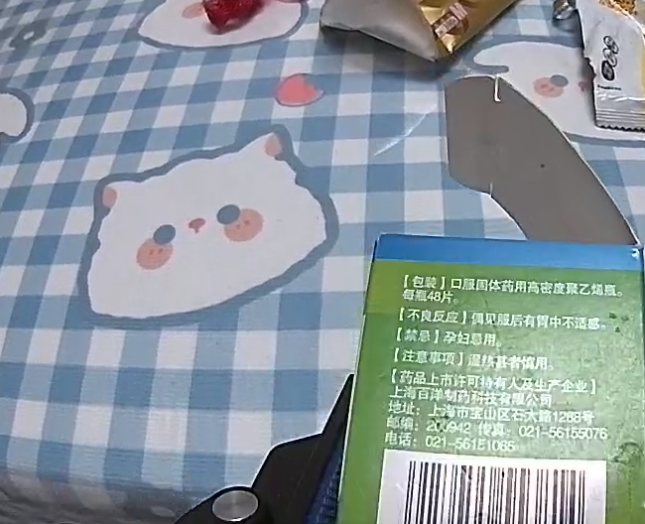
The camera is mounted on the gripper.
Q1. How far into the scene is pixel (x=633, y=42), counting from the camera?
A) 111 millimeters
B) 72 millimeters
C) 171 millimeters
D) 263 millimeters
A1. D

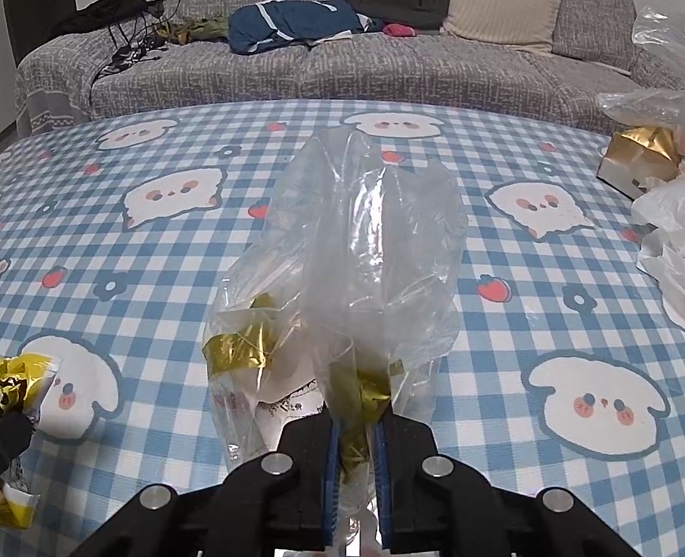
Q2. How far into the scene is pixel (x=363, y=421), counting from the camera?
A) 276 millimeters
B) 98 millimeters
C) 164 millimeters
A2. B

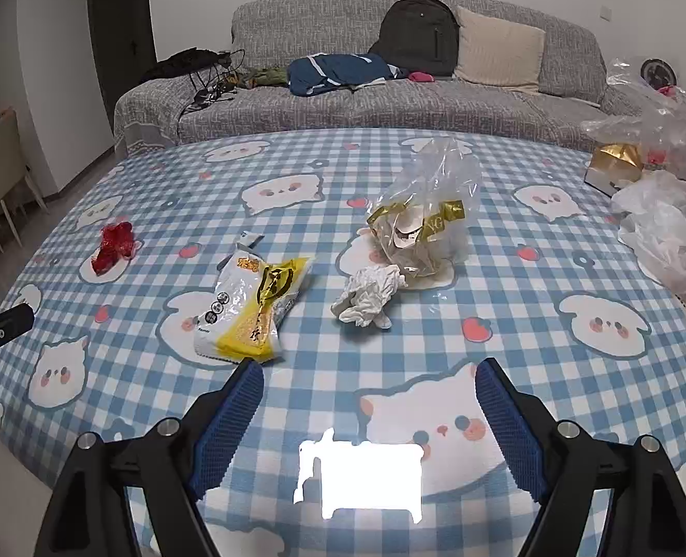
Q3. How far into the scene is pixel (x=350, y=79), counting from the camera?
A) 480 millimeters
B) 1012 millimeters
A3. B

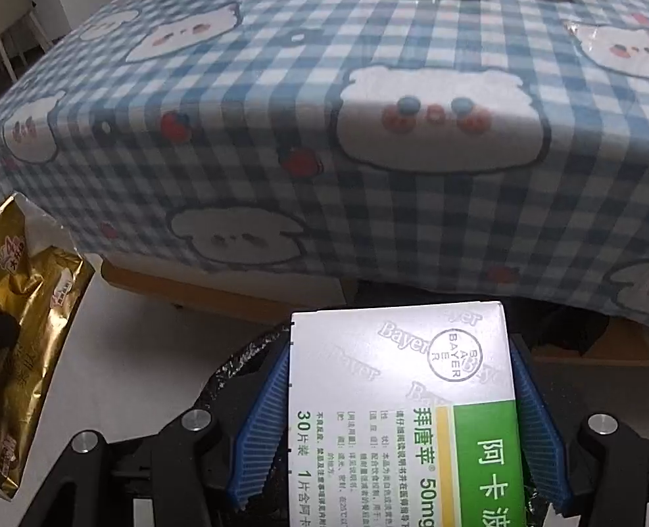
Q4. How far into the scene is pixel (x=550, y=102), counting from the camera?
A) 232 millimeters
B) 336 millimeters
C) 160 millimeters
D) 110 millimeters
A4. C

